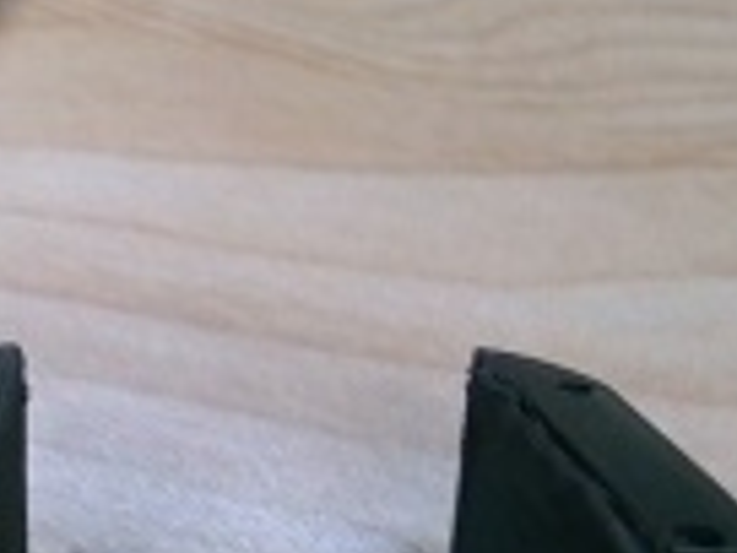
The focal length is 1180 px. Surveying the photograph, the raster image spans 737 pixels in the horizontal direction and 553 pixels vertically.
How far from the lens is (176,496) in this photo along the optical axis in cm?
11.7

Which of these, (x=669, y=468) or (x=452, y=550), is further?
(x=452, y=550)

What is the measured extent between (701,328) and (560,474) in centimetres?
6.0

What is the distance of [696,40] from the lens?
16.3cm

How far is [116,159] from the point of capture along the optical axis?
14.4 cm

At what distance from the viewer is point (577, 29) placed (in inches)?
6.42

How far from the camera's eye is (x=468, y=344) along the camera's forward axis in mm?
131

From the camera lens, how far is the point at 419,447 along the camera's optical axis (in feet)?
0.404

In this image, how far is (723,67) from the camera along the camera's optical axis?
16.1 cm

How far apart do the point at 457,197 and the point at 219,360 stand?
36 mm

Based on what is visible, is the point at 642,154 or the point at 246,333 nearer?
the point at 246,333

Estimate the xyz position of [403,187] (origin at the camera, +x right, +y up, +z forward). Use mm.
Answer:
(3, 10, 144)

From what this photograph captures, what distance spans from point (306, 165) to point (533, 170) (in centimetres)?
2.7

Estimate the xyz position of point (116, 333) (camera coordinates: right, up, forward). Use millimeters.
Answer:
(-28, -6, 128)

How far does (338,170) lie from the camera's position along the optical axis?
145 millimetres

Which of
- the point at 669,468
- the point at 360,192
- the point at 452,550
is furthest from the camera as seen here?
the point at 360,192

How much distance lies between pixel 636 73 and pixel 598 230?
0.026 meters

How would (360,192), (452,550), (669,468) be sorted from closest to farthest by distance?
(669,468) → (452,550) → (360,192)

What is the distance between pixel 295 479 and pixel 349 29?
0.219 ft

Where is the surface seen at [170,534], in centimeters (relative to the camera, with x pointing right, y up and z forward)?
(-2.0, -2.6, 11.4)

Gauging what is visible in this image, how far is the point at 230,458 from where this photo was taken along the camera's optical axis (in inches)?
4.73

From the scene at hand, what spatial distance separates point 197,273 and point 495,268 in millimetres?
33

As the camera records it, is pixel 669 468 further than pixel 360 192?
No
